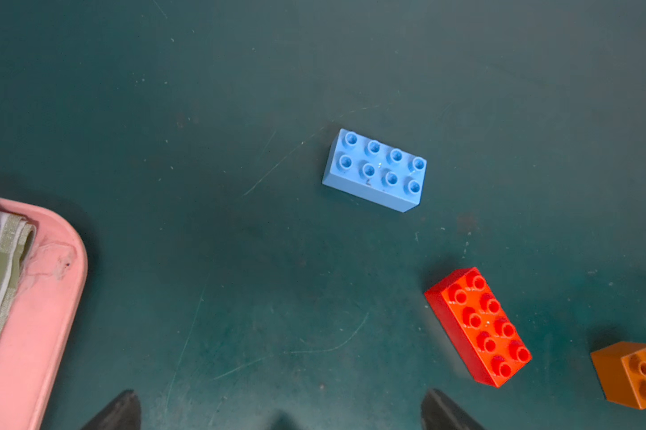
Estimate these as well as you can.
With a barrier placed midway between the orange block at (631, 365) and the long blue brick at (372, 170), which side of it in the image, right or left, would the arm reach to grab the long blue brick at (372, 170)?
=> left
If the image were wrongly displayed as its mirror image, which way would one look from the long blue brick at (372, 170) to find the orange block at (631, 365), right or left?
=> left
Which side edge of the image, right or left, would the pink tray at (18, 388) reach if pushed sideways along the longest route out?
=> right
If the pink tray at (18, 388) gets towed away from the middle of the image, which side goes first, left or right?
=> left
